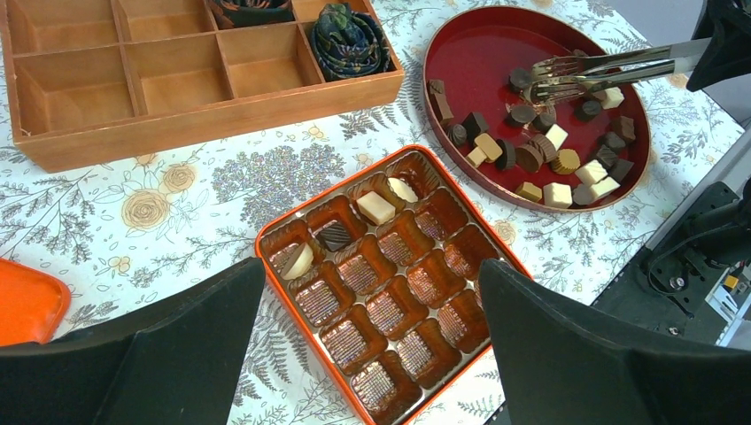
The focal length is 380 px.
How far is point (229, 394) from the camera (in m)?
0.115
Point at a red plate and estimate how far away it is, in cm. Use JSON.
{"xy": [496, 39], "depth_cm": 51.9}
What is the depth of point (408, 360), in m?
0.326
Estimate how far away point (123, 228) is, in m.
0.331
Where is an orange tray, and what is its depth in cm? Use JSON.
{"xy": [382, 303], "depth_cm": 34.3}
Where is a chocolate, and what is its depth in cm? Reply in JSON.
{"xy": [335, 238], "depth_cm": 34.8}
